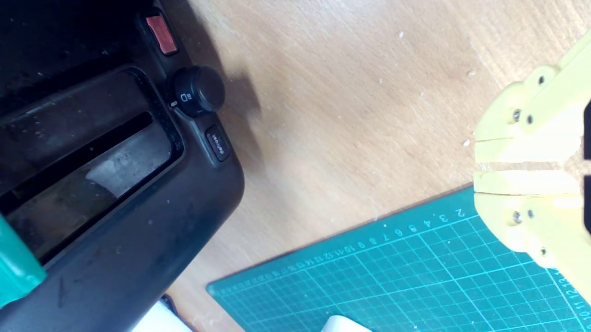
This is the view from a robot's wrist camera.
Question: What's the range from the camera to point column 132, row 116?
Answer: 23.2 cm

Question: What's the front-to-back distance from point column 448, row 208 to point column 208, row 314, relative to the camera?
Answer: 29.2 cm

Question: Which is closer: point column 366, row 47, point column 103, row 123?
Answer: point column 103, row 123

Question: Pick the farther one: point column 216, row 183 or point column 119, row 196.
Answer: point column 216, row 183

